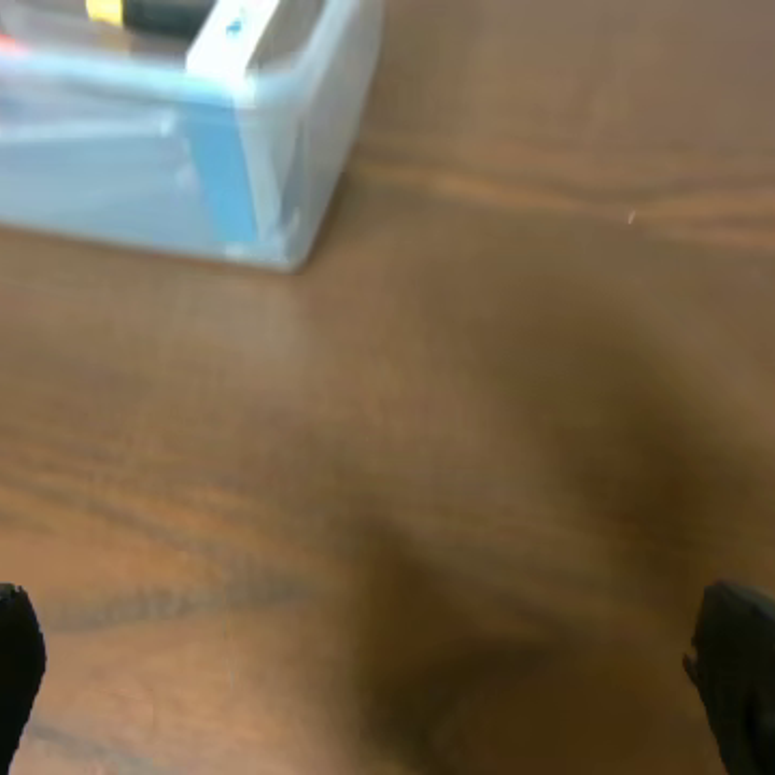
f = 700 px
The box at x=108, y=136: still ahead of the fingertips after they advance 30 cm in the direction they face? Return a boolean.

False

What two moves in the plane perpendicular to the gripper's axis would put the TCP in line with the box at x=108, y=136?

Left: 8.7 cm, up: 4.9 cm

